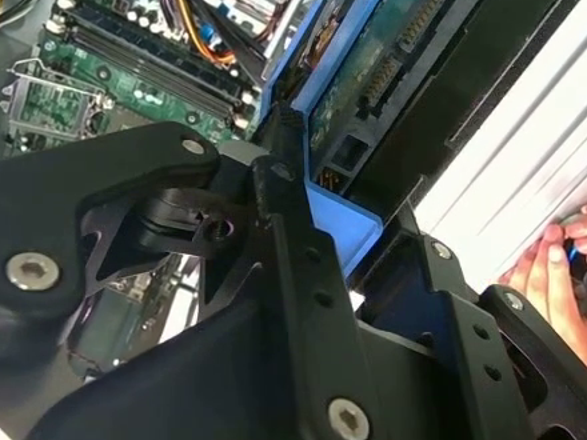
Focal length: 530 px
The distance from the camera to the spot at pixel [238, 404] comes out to 2.7 in.
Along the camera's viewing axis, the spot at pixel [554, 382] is 4.0 in out.
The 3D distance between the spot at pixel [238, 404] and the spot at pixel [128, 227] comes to 1.9 in.
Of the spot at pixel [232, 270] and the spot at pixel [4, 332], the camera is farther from the spot at pixel [232, 270].
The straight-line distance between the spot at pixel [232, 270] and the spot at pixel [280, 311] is 1.1 in.
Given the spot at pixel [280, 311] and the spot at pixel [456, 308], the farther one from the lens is the spot at pixel [456, 308].
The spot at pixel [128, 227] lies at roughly 4.0 in from the camera.
